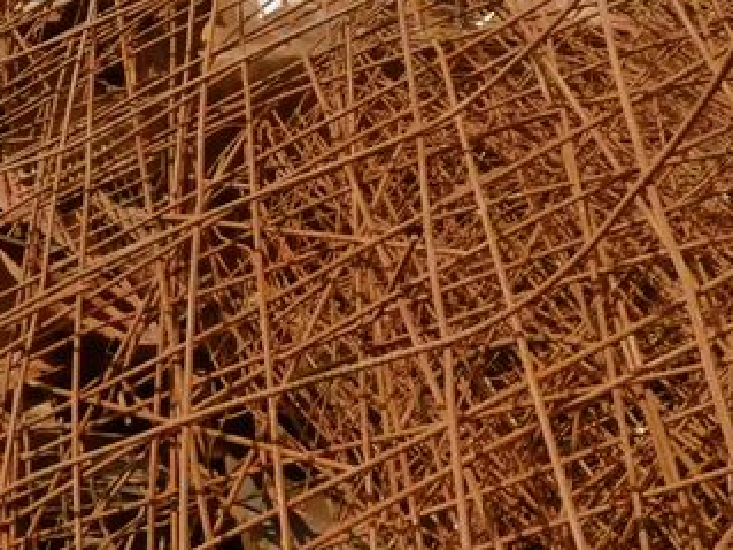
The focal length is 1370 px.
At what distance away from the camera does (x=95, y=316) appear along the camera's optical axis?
6.94 feet

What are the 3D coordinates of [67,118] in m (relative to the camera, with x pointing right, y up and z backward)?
(-0.36, 0.19, -1.77)

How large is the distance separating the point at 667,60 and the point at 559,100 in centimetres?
42

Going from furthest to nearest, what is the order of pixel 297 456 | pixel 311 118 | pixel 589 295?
pixel 311 118 > pixel 589 295 > pixel 297 456

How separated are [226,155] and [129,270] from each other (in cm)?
22

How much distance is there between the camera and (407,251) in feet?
4.77

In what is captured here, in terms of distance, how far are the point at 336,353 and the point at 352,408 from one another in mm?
93

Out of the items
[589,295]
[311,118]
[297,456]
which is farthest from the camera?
[311,118]

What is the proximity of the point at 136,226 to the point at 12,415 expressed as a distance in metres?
0.30

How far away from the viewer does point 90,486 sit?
2038 millimetres

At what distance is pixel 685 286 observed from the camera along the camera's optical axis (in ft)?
3.73

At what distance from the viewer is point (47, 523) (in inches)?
94.4

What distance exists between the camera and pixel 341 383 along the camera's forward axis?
6.48 feet

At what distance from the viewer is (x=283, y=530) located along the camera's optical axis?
4.29 feet

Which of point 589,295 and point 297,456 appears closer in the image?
point 297,456

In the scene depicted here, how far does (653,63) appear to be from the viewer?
1998 millimetres

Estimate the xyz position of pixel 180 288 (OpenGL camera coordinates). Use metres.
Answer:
(-0.25, -0.02, -1.95)

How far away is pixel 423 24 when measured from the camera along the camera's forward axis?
1.85m

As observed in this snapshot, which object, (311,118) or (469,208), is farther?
(311,118)

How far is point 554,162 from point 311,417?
0.49 metres

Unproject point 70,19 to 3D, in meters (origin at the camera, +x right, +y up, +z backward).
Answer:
(-0.46, 0.41, -2.29)

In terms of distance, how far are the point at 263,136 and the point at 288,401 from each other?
415 mm
